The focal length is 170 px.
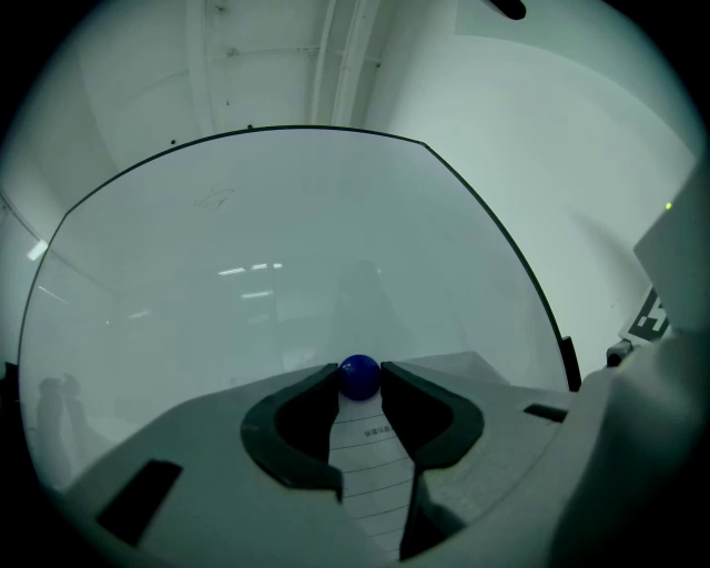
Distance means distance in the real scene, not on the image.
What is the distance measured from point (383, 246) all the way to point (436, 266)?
0.062 metres

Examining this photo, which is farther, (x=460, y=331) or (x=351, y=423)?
(x=460, y=331)

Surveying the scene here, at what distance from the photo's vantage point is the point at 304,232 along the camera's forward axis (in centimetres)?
15.5

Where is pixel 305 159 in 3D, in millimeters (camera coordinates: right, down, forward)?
(-78, -194, 222)

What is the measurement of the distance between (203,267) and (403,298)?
0.590 ft

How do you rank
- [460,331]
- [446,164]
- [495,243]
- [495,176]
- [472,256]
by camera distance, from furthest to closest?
[495,176] → [446,164] → [495,243] → [472,256] → [460,331]

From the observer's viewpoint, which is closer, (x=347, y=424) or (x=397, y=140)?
(x=347, y=424)

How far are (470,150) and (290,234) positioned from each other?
88.1 cm

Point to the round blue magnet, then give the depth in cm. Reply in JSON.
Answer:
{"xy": [357, 374], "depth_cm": 10.1}

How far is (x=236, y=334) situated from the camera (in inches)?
4.05

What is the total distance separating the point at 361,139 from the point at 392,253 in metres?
0.325

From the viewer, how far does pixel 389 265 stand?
156 mm

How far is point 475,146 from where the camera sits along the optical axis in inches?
20.29

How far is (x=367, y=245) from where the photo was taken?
0.531ft

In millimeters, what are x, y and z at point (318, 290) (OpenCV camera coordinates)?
(-29, 6, 131)

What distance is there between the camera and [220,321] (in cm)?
10.4

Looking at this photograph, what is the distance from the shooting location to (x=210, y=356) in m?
0.091

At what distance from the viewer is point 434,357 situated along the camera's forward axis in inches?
4.94
